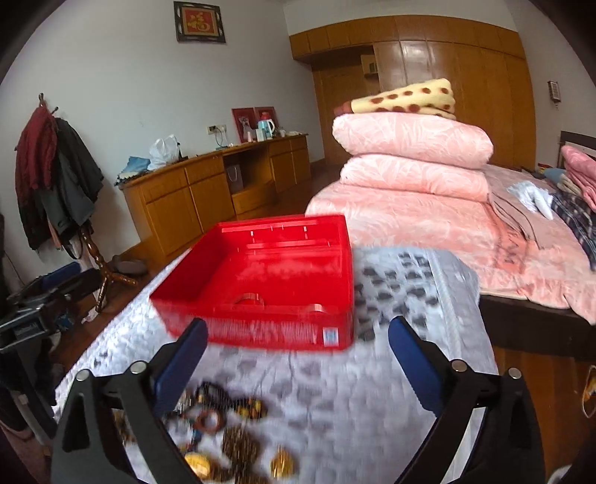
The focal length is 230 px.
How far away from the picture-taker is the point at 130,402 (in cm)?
4.4

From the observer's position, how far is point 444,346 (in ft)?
0.66

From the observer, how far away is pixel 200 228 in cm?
170.0

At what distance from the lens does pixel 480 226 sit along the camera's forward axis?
53.9cm

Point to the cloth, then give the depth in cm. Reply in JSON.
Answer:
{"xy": [335, 401], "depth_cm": 17.8}

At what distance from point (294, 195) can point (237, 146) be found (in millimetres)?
870

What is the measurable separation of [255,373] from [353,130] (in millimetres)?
873

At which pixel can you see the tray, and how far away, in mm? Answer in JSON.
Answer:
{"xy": [268, 327], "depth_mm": 218}

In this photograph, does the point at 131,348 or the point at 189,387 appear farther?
the point at 131,348

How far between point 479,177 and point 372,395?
86.9cm

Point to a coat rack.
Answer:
(55, 174)

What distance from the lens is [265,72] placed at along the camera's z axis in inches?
94.53

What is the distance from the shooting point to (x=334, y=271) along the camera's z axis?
1.169 feet

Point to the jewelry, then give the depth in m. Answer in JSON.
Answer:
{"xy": [228, 435], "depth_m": 0.150}

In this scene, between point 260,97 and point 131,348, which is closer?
point 131,348

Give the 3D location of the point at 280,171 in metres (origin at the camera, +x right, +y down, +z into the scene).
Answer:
(-0.194, -0.906, 2.400)

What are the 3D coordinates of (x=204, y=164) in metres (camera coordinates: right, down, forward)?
(-0.734, -0.706, 1.601)

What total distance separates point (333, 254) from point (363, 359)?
0.21 metres

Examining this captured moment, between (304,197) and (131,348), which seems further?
(304,197)

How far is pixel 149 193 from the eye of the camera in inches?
50.25

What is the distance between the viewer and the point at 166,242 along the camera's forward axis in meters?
1.47
